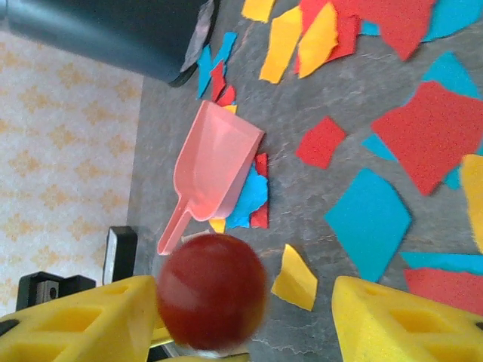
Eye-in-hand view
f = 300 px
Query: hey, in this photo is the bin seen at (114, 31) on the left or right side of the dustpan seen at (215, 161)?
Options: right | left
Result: left
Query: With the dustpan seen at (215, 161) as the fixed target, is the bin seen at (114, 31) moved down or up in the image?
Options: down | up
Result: down
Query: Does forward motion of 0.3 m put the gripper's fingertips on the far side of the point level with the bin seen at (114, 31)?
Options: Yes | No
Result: No
